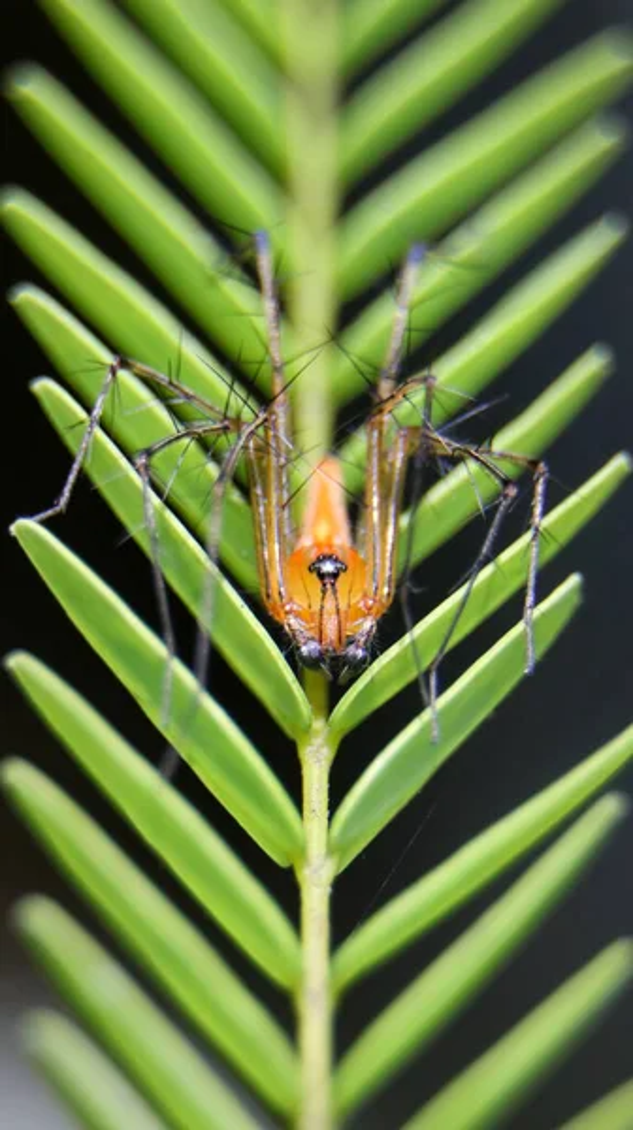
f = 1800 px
Find the true width of the spider near [323, 545]. [metres]
0.012
At what distance from the camera does the spider near [323, 545] appear, in metres?
0.047
Could you tell me how far apart the narrow green leaf near [185, 569] and the spider near [323, 545] really are, in metres?
0.010
